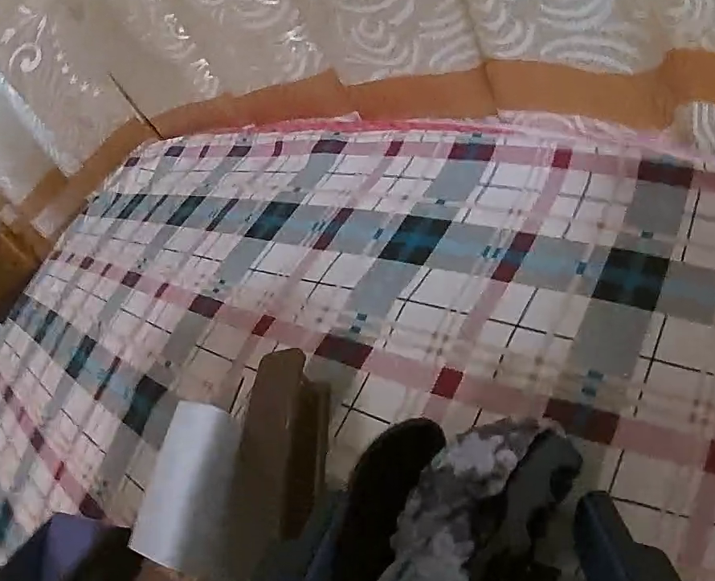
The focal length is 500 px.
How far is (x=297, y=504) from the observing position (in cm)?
12.3

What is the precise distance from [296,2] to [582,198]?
176 mm

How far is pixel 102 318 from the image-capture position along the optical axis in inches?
10.38

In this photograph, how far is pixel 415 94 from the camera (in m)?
0.234

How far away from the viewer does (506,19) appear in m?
0.174

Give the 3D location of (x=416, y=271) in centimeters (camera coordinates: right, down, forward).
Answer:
(2.2, -0.7, 18.3)

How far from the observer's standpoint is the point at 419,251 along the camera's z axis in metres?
0.189

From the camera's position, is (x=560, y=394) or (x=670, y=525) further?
(x=560, y=394)

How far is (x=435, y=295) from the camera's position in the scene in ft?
0.563

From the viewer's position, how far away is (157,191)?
33.7cm

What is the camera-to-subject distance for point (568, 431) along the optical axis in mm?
122

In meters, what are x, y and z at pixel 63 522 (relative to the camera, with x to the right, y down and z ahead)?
(-0.124, 0.083, 0.157)

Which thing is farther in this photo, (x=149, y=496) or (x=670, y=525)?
(x=149, y=496)

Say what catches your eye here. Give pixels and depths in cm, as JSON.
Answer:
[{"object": "charger", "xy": [189, 488], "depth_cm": 12.0}, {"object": "brown block", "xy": [285, 448], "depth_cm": 12.7}, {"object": "sequined grey-and-black hair clip", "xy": [450, 537], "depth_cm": 7.9}]

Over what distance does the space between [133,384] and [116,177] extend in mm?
268

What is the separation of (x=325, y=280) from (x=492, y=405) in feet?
0.294

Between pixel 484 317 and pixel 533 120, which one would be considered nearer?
pixel 484 317

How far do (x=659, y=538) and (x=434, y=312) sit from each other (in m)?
0.102
